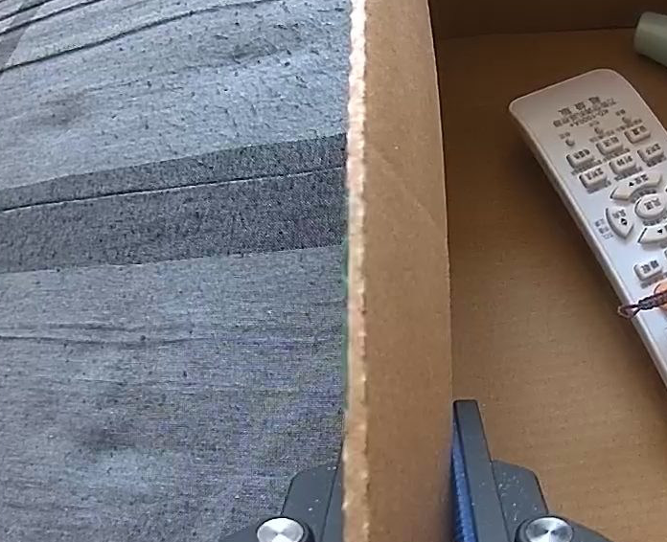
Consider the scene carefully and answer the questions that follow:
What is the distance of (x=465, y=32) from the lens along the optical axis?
242mm

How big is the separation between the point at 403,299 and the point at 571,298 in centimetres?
11.0

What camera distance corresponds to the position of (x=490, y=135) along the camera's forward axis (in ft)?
0.718

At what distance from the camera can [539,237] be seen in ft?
0.640

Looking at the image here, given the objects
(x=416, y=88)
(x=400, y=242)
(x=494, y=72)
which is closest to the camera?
(x=400, y=242)

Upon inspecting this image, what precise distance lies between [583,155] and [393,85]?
94mm

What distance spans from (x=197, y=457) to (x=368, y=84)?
0.146 meters

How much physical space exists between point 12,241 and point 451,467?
0.259 m

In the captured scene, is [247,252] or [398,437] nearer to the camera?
[398,437]

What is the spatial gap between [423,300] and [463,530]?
42 millimetres

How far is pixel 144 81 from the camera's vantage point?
29.9cm

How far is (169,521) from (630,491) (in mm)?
152

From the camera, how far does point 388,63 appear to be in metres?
0.116

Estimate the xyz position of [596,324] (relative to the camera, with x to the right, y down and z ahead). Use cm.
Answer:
(8.5, 1.7, 17.7)

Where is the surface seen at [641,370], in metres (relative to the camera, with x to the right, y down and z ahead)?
(0.096, 0.032, 0.166)

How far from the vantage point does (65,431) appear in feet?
0.702

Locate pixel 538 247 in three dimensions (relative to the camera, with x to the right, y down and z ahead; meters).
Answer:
(0.070, -0.008, 0.194)

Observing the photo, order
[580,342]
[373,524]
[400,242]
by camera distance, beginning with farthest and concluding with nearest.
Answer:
[580,342]
[400,242]
[373,524]

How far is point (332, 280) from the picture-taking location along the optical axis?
212mm

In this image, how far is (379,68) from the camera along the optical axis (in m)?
0.110

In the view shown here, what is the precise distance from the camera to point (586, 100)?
7.43 inches

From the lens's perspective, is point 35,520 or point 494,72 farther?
point 494,72
